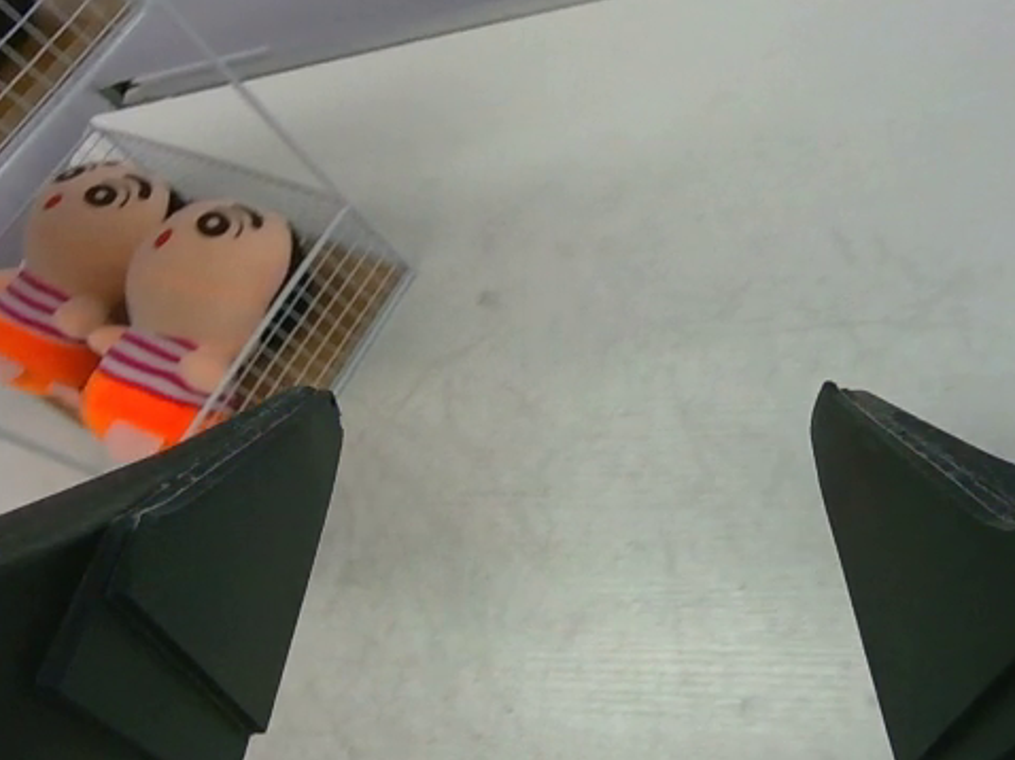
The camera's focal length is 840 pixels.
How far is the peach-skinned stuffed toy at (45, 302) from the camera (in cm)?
56.3
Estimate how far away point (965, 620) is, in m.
0.093
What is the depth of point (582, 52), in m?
0.614
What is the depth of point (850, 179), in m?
0.477
